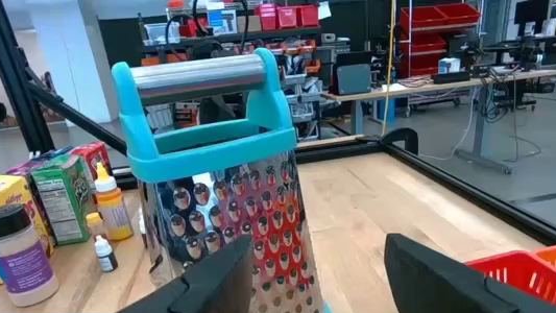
Hand placement for shoving the yellow cap at column 94, row 219 away from the gripper: left or right side of it, from the camera's view?
right
Sideways bump of the round white cap at column 103, row 249 with the gripper: leading edge is right or left, camera view?
left
